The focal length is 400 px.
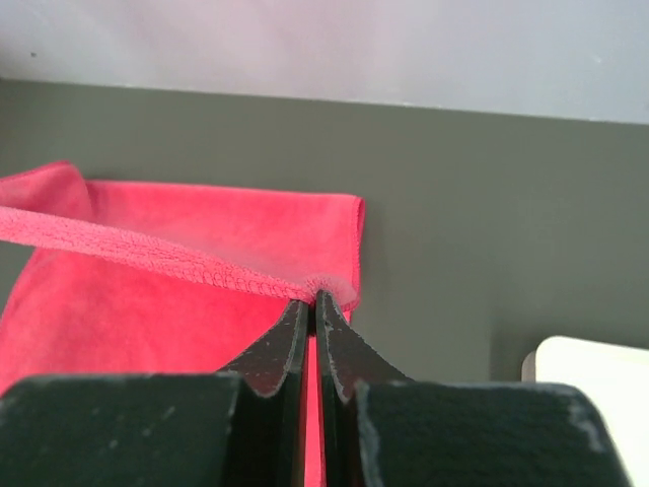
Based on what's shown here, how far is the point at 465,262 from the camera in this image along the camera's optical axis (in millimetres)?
322

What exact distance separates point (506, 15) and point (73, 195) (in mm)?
374

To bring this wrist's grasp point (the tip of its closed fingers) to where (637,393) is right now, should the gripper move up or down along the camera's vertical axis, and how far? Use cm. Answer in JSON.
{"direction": "down", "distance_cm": 6.9}

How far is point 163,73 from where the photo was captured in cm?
40.5

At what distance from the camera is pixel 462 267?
1.054ft

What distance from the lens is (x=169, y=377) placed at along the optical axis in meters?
0.03

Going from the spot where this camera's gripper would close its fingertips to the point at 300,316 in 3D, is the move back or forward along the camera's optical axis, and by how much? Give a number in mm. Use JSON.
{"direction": "back", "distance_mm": 34}

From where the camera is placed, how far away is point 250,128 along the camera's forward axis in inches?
15.58

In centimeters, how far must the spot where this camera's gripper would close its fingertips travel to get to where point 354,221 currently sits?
17.8

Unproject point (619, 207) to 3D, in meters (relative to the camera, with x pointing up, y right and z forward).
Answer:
(0.033, 0.247, 0.329)

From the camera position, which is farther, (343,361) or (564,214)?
(564,214)

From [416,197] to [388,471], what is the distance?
1.098 ft

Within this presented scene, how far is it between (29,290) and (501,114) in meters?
0.45

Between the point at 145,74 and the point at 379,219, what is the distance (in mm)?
290

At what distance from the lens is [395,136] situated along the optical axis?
376 millimetres

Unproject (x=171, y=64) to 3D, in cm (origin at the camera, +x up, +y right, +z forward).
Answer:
(18.1, -15.2, 39.2)

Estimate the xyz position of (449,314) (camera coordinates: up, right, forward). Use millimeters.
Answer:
(-52, 97, 308)

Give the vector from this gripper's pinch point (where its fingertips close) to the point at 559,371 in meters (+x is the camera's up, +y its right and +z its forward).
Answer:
(-0.057, 0.148, 0.093)

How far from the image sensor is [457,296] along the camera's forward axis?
1.026 ft

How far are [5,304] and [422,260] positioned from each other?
0.36 m

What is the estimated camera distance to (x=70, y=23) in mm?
367

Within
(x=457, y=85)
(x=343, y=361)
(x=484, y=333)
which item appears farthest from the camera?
(x=457, y=85)

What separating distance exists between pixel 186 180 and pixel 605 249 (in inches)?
14.57

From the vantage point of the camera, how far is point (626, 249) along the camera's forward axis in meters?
0.32

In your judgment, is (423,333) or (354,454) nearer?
(354,454)

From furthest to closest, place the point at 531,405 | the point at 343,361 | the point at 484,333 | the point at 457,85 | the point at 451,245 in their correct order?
the point at 457,85 → the point at 451,245 → the point at 484,333 → the point at 343,361 → the point at 531,405
